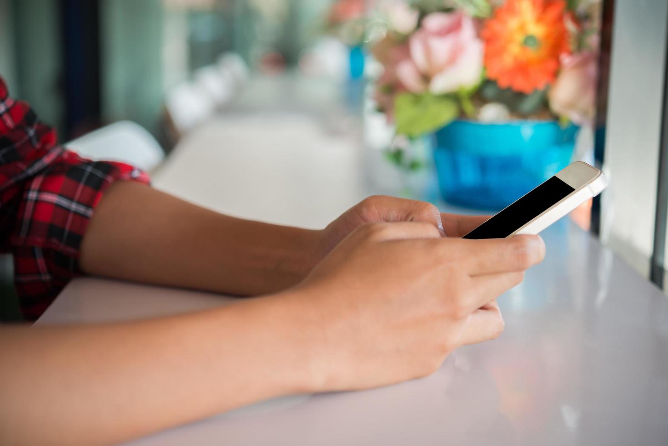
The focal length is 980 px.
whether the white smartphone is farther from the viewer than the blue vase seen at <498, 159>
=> no
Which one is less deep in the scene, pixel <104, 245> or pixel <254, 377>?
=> pixel <254, 377>
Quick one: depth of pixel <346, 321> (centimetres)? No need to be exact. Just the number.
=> 51
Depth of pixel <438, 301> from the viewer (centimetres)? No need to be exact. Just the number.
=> 52
